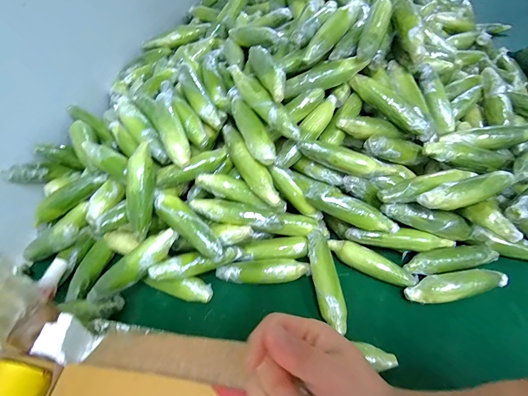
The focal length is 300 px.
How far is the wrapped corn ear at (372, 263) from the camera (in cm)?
69.2
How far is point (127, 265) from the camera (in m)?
0.606
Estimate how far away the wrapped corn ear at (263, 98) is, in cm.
67.9
